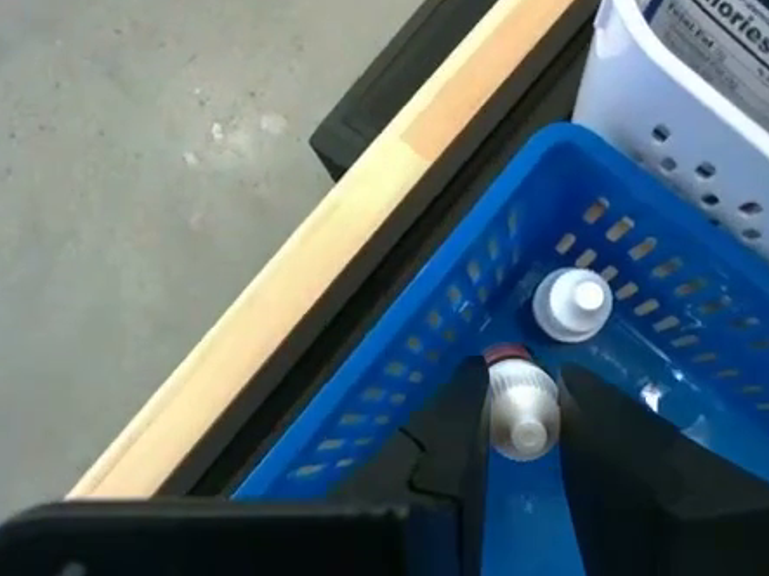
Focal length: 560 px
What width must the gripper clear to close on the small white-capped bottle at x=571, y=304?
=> 1.6 centimetres.
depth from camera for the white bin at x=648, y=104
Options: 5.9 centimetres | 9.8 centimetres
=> 9.8 centimetres
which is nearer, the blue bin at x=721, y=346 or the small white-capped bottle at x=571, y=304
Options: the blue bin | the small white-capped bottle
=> the small white-capped bottle
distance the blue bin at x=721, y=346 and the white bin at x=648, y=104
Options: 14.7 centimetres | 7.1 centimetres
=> 7.1 centimetres
